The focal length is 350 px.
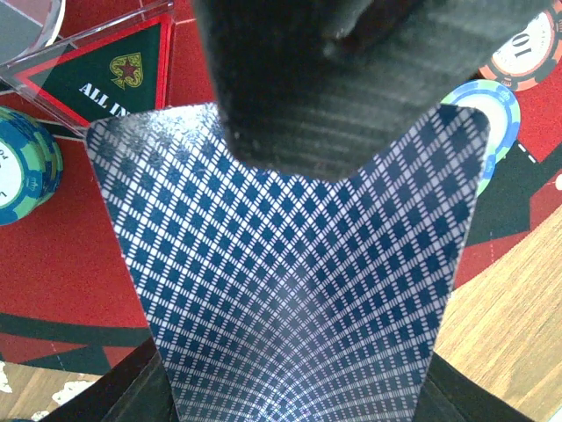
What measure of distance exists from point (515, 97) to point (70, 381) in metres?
0.242

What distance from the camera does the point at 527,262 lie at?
0.567 ft

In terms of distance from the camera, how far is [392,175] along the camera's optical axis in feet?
0.173

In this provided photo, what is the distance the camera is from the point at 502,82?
0.462 feet

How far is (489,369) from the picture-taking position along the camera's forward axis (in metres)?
0.186

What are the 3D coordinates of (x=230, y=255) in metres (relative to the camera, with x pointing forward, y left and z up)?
(0.062, 0.009, -0.007)

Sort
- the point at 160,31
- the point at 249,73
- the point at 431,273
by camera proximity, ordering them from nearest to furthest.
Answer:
the point at 249,73
the point at 431,273
the point at 160,31

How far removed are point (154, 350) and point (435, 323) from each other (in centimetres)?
5.7

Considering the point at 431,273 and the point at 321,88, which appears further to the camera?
the point at 431,273

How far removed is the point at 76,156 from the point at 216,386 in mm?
110

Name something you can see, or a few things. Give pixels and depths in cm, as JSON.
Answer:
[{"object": "blue chip", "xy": [492, 105], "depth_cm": 14.1}, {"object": "mat", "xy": [61, 255], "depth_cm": 14.5}]

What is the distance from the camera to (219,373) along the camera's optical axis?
0.234 ft

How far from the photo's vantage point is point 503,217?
0.162 metres

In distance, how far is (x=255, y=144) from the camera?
0.116 feet

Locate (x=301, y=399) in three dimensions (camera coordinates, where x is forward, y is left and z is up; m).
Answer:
(0.076, -0.005, -0.041)

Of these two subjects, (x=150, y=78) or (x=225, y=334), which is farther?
(x=150, y=78)

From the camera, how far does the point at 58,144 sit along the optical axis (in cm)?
13.5
